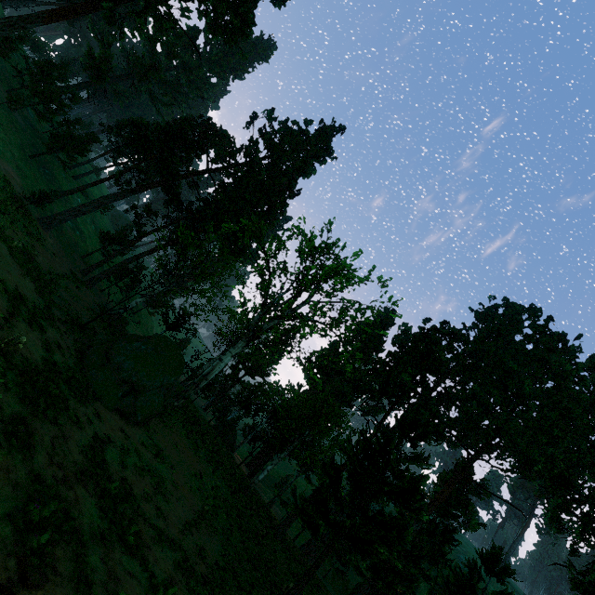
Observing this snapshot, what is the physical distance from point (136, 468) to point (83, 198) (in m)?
54.0

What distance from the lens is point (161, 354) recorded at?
22062mm

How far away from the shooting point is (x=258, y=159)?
40844 mm

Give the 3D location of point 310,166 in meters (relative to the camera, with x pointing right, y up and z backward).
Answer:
(2.02, 20.98, -47.78)

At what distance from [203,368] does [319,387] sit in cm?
2978

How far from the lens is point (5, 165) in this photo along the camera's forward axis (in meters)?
29.5

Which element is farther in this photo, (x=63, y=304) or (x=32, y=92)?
(x=32, y=92)

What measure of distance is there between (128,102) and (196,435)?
87.9 meters

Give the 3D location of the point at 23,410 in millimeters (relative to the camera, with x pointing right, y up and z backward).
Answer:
(-8470, -3494, -9203)

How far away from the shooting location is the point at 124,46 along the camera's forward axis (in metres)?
65.3

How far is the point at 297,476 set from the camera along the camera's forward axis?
1069 inches

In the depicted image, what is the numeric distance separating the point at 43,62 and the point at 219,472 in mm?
67473

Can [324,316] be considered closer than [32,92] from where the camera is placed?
Yes

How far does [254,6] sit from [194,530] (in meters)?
35.8

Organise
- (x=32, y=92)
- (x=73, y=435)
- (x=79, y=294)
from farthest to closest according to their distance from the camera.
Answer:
(x=32, y=92), (x=79, y=294), (x=73, y=435)

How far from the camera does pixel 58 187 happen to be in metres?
42.8

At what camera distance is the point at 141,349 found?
21.0 meters

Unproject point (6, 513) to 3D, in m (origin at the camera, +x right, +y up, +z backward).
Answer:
(-6.50, -4.82, -6.64)

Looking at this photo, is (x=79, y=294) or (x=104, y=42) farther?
(x=104, y=42)

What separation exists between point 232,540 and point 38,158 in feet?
171

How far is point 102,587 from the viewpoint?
7.82 meters

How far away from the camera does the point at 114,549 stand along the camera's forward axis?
9.28 m

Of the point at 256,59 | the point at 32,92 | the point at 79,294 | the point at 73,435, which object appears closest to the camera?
the point at 73,435
